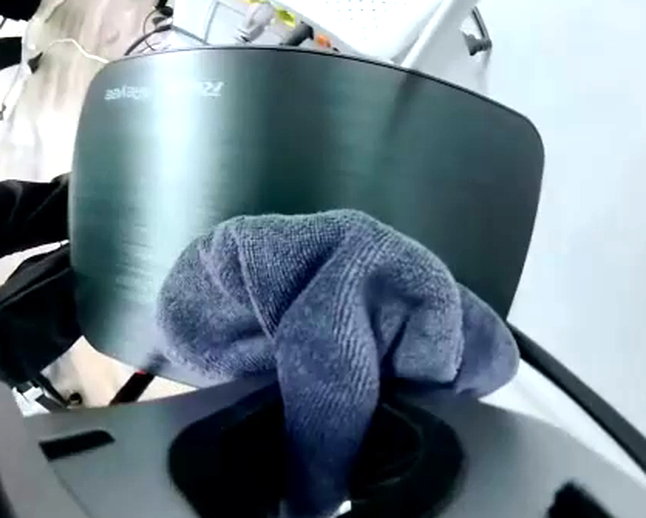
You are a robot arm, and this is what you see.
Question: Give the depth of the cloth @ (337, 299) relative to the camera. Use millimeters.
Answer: It's about 71 mm away.

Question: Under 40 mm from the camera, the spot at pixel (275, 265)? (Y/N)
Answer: N

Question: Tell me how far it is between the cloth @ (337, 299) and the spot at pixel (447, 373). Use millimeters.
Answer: roughly 52 mm

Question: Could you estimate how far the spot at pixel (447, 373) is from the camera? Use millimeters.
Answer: Roughly 76 mm.

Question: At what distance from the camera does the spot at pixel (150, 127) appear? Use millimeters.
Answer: Somewhere near 85 mm.

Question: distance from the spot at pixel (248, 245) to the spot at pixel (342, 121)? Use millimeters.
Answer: Approximately 61 mm.

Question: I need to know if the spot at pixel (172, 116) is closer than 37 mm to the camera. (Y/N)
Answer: N

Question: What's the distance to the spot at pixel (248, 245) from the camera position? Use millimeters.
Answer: Depth: 82 mm.

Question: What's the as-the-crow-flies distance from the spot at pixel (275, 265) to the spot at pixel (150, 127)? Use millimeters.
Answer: 89 mm or so.

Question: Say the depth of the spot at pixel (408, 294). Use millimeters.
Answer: I'd estimate 77 mm.

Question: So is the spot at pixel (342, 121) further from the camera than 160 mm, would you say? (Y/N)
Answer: N

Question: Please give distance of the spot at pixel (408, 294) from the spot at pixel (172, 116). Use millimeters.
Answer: Straight line: 123 mm.

